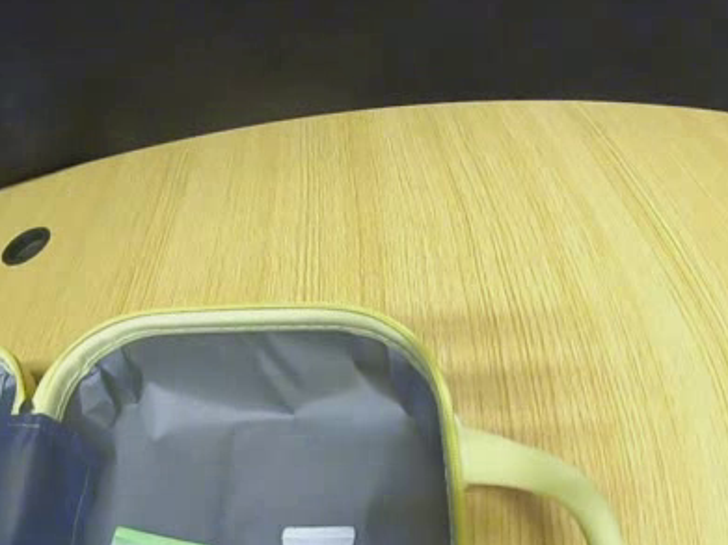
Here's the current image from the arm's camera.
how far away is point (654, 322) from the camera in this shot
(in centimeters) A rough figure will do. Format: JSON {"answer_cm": 38}
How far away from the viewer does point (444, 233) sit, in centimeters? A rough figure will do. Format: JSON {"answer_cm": 46}
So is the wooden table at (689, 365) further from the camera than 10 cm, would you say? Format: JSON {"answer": true}
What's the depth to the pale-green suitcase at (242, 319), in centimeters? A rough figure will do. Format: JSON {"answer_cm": 32}
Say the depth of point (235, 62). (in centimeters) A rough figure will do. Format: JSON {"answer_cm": 55}
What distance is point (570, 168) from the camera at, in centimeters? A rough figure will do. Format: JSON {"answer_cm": 51}
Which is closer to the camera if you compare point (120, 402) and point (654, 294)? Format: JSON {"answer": "point (120, 402)"}
